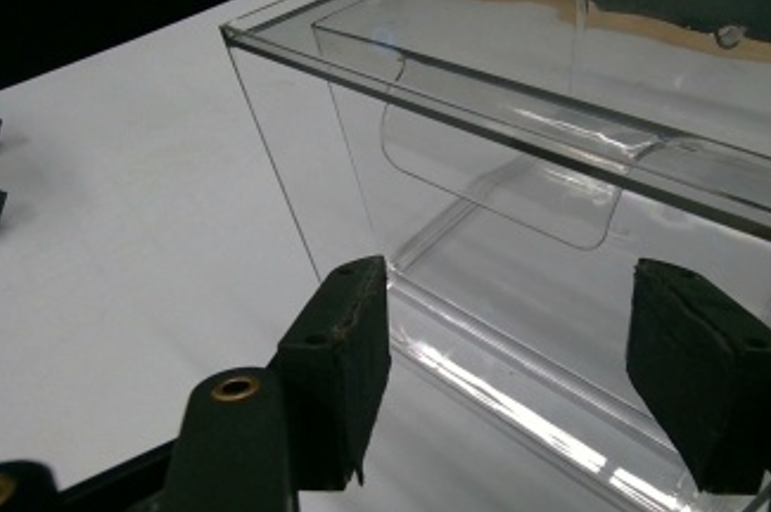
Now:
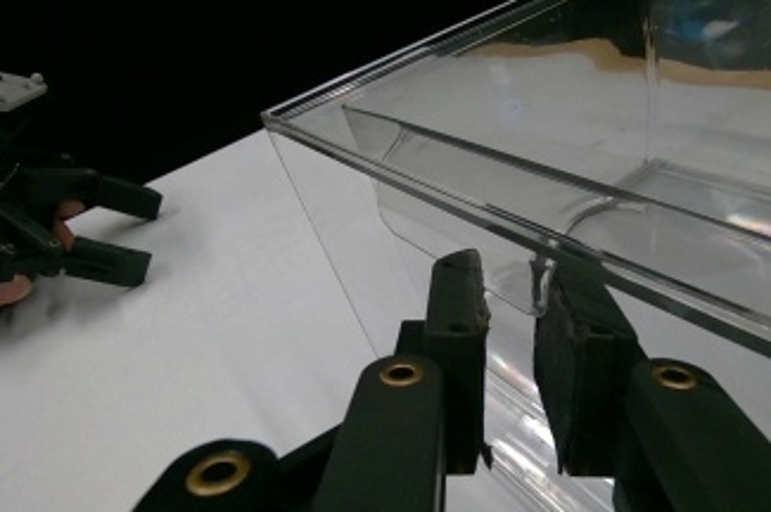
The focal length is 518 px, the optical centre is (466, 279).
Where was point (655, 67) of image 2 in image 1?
[585, 13]
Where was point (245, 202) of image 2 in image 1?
[120, 133]
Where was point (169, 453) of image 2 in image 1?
[90, 421]
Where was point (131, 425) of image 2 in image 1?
[27, 394]
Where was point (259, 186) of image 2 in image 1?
[135, 114]
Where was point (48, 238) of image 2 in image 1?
out of view
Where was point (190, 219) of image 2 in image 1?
[47, 150]
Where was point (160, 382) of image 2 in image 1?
[55, 343]
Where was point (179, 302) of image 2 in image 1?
[57, 250]
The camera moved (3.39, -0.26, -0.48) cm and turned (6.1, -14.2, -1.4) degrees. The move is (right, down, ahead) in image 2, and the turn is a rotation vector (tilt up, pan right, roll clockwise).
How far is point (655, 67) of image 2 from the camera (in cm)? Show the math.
Match in image 1: (585, 13)
Lens distortion: small
Corrected for the turn = (585, 13) rotated by (-6.1, 14.2, 1.4) degrees = (728, 63)
Shift in x = 728 - 655 = 73 px
Pixels from centre = 728 - 466 = 262 px
Depth = (focal length * move right - pixels from centre * move ahead) / shift = (518 * 3.39 - 262 * (-0.48)) / 73 = (1756.02 - (-125.76)) / 73 = 1881.78 / 73 = 25.8 cm
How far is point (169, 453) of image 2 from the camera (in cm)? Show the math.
Match in image 1: (90, 421)
Lens distortion: small
Corrected for the turn = (90, 421) rotated by (-6.1, 14.2, 1.4) degrees = (247, 452)
Shift in x = 247 - 169 = 78 px
Pixels from centre = 247 - 466 = -219 px
Depth = (focal length * move right - pixels from centre * move ahead) / shift = (518 * 3.39 - (-219) * (-0.48)) / 78 = (1756.02 - 105.12) / 78 = 1650.9 / 78 = 21.2 cm
